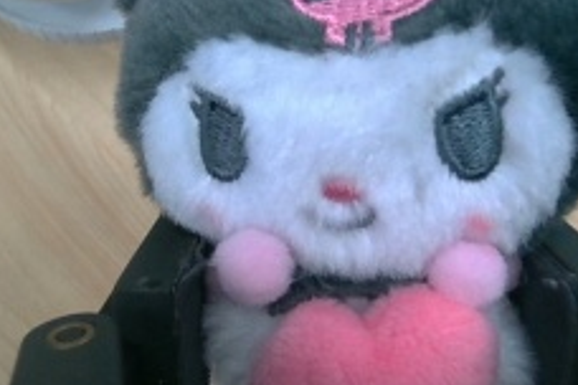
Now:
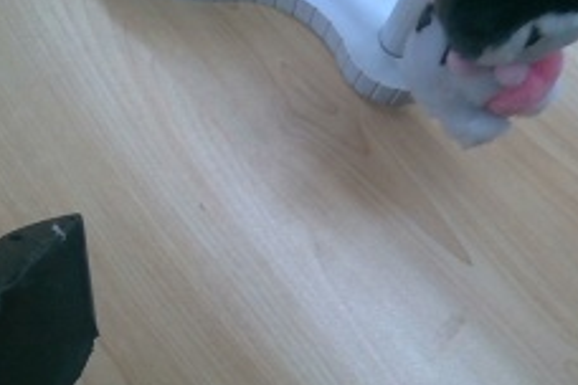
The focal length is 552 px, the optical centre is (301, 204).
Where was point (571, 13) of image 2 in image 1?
moved
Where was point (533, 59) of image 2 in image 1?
moved
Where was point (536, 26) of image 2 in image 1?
moved
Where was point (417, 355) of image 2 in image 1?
hidden
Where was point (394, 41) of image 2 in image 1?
hidden
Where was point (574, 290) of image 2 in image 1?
hidden
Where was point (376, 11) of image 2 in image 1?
hidden
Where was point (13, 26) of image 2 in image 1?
out of view
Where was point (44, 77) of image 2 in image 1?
out of view
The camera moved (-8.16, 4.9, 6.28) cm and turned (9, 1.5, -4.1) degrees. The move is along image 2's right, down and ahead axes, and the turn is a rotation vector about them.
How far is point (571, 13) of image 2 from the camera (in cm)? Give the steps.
Same point in image 1: it moved, so can't triangulate
Depth by eye ~ 15.1 cm
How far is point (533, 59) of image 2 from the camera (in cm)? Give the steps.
Same point in image 1: it moved, so can't triangulate
Depth by eye ~ 16.7 cm
